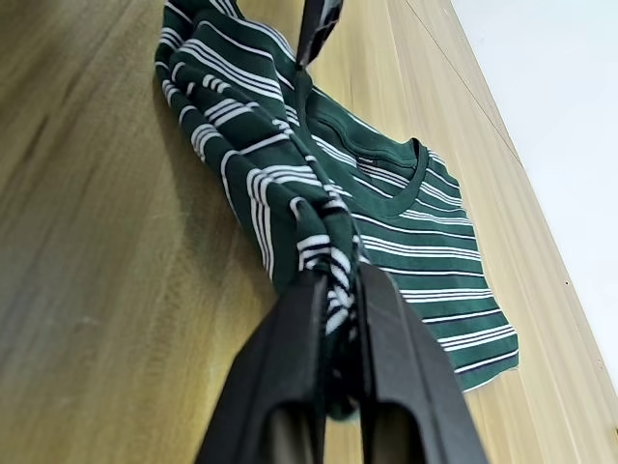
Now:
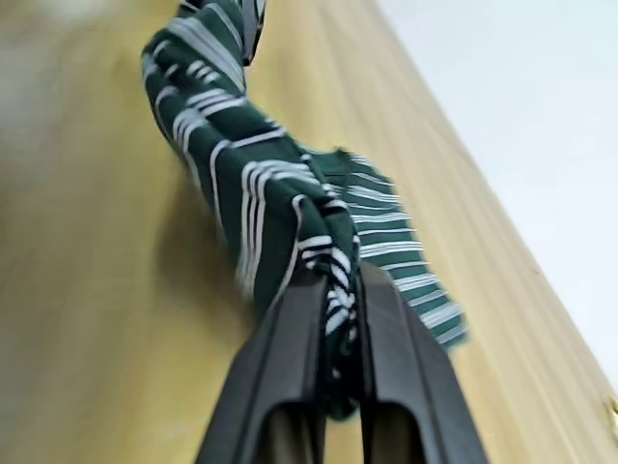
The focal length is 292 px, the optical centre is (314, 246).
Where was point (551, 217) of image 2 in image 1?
[603, 231]
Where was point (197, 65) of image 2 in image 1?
moved
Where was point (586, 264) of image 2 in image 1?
out of view
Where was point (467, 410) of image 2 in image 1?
on the gripper
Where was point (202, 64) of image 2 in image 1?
moved
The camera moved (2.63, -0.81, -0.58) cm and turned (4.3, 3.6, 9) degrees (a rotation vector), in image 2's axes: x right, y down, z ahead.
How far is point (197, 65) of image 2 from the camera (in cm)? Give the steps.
Match in image 1: it moved, so can't triangulate
Depth by eye: about 13.1 cm
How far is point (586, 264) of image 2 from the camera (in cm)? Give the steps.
Match in image 1: out of view, so can't triangulate
Depth by eye: about 58.4 cm
